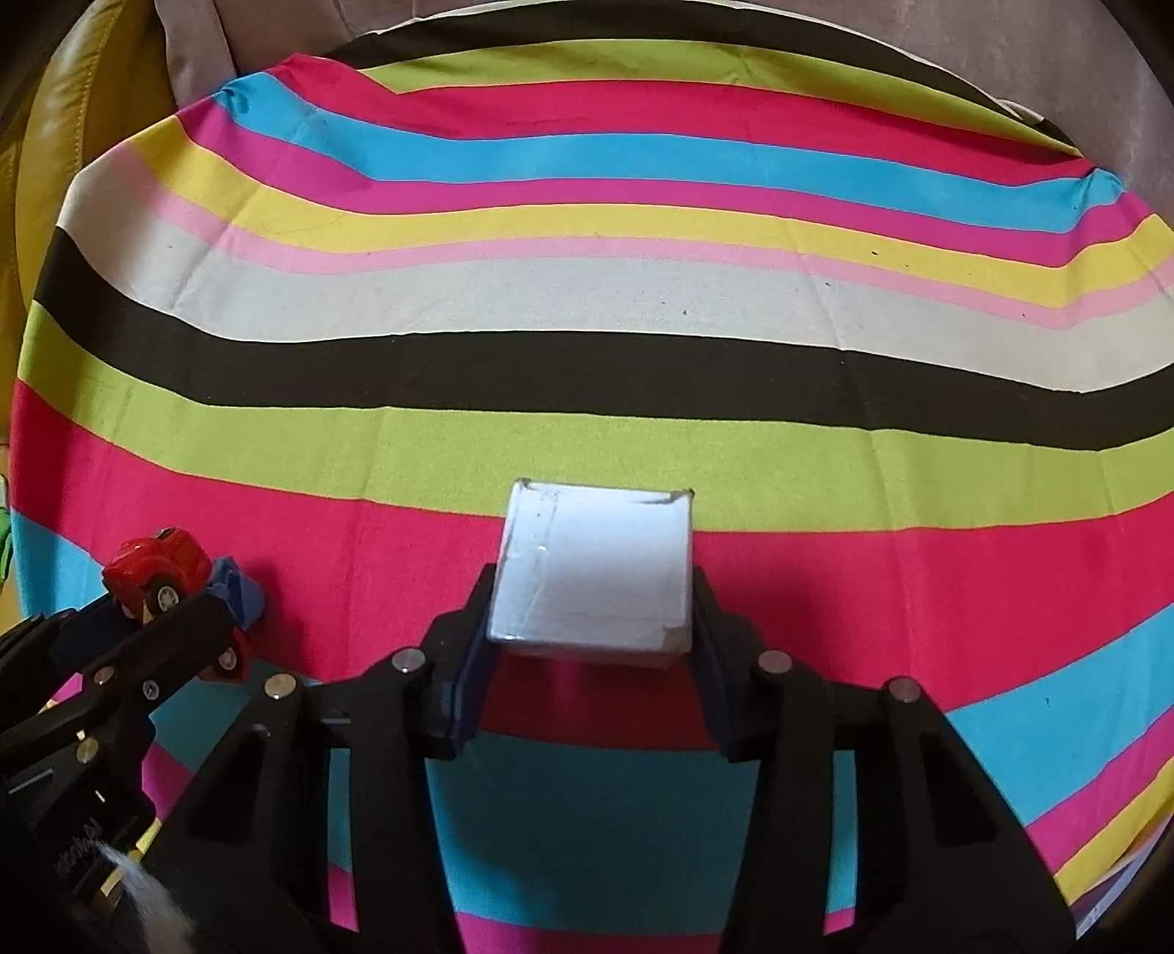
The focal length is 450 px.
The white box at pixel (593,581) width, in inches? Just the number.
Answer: 1.7
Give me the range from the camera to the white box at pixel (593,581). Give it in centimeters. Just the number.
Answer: 9.5
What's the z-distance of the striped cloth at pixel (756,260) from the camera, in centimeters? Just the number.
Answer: 21.3
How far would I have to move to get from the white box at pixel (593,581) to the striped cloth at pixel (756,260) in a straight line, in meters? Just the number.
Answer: 0.197
